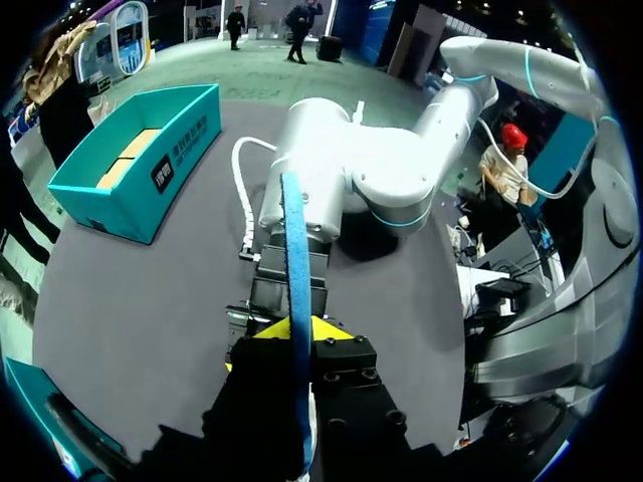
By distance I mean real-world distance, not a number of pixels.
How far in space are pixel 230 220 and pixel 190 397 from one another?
30.0cm

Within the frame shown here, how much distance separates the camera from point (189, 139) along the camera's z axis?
1.119 feet

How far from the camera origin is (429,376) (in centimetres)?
26.8

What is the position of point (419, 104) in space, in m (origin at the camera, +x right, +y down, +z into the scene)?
(2.036, -2.596, 3.086)

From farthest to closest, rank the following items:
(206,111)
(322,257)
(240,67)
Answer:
(240,67), (206,111), (322,257)

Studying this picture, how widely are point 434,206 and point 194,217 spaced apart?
541 mm

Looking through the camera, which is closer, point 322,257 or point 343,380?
point 343,380

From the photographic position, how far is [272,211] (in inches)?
8.53

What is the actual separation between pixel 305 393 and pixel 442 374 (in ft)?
1.124

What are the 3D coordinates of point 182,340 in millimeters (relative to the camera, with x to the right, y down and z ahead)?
(-189, 145, 240)

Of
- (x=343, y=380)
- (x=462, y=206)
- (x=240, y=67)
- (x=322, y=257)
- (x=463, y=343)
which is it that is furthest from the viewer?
(x=240, y=67)

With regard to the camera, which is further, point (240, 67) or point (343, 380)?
point (240, 67)

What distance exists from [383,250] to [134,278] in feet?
1.482

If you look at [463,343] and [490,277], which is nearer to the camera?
[463,343]

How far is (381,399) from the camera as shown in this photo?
5.8 cm

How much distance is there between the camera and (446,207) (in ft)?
5.383

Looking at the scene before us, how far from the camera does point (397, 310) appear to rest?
323mm

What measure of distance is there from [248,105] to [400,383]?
0.814 metres

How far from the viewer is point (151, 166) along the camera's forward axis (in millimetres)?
253

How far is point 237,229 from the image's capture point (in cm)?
34.8

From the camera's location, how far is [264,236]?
35.0cm

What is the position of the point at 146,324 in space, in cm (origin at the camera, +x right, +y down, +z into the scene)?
(-25.9, 13.1, 23.4)

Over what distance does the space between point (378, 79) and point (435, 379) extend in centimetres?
503.7
